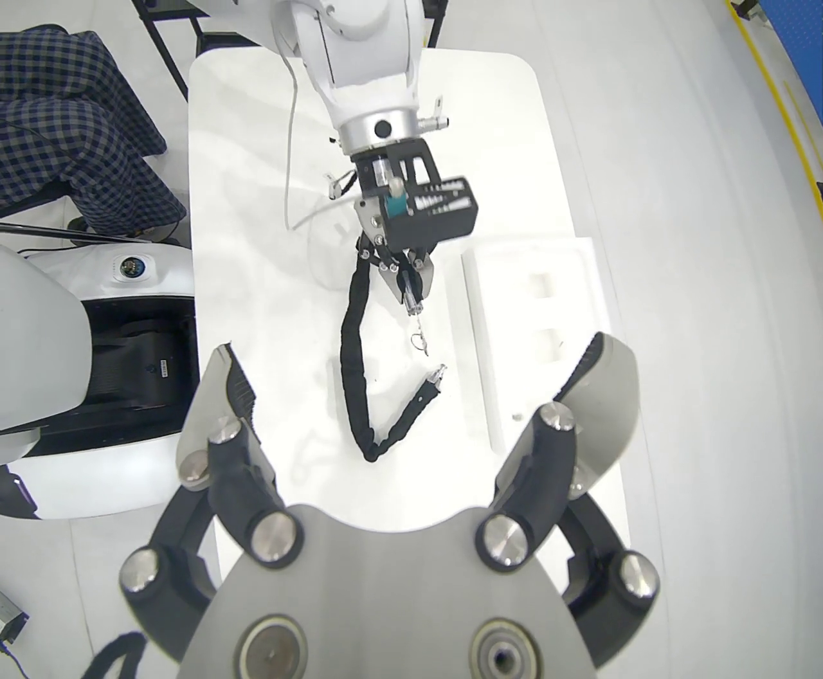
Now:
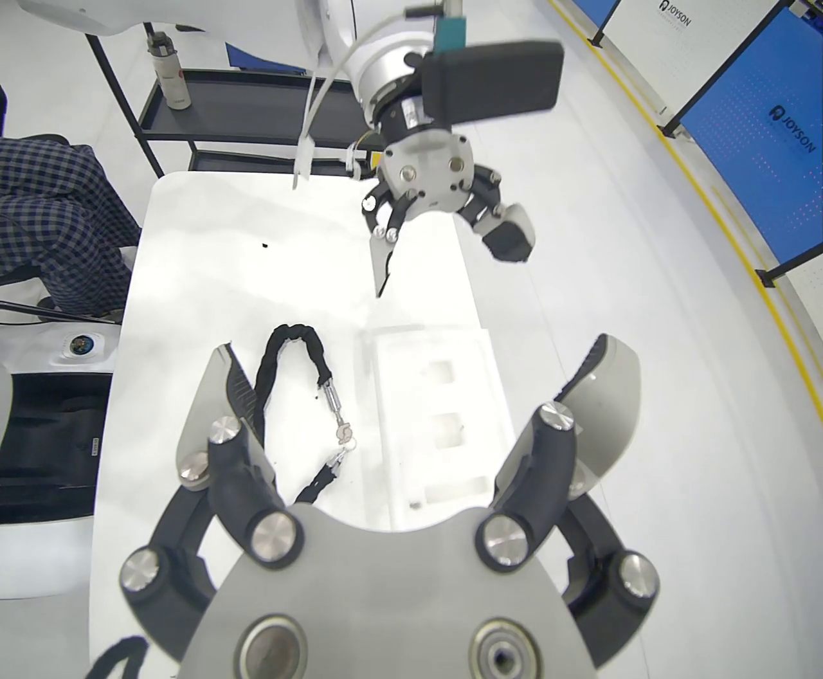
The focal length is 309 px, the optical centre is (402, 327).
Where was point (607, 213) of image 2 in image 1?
[674, 105]
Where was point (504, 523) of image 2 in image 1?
on the gripper
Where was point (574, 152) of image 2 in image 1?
[640, 26]
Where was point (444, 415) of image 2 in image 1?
[544, 330]
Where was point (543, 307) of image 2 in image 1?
[597, 216]
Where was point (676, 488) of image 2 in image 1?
[707, 400]
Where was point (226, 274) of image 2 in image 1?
[294, 177]
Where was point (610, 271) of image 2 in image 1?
[671, 175]
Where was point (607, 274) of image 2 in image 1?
[668, 178]
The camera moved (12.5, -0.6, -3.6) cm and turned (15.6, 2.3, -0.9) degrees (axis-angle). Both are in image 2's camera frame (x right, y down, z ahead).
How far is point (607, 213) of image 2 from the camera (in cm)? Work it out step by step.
Same point in image 1: (674, 105)
Lens distortion: too large to triangulate
Depth by eye ≈ 174.5 cm
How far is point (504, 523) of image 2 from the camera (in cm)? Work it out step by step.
Same point in image 1: it moves with the camera, so can't triangulate
Depth by eye ≈ 5.8 cm
